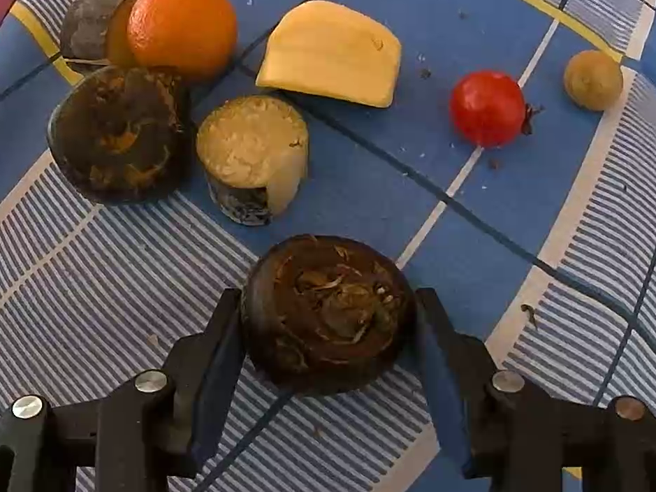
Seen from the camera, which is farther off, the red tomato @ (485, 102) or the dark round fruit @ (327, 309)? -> the red tomato
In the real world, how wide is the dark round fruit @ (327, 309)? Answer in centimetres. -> 4.5 cm
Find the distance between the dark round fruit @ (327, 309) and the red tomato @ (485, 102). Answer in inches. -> 3.2 in
